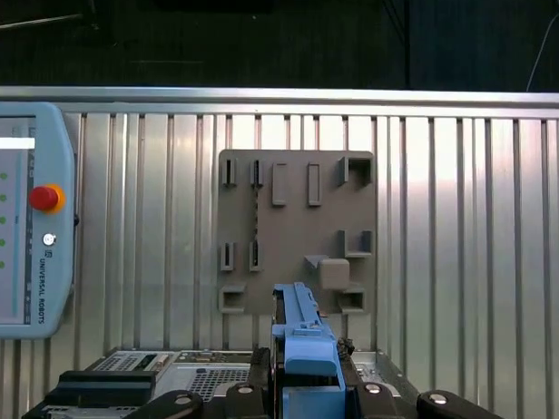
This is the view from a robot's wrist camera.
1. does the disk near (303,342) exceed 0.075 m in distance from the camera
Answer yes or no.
yes
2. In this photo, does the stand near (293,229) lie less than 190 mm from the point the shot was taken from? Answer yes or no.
no
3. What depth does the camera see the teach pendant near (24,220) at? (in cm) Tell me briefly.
The camera is separated from the teach pendant near (24,220) by 44.0 cm.
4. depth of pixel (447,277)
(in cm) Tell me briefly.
The camera is separated from pixel (447,277) by 48.5 cm.
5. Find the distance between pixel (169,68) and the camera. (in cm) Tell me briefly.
Measured from the camera, pixel (169,68) is 131.2 cm away.
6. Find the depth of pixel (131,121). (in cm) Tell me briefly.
Relative to the camera, pixel (131,121) sits at a depth of 48.7 cm.
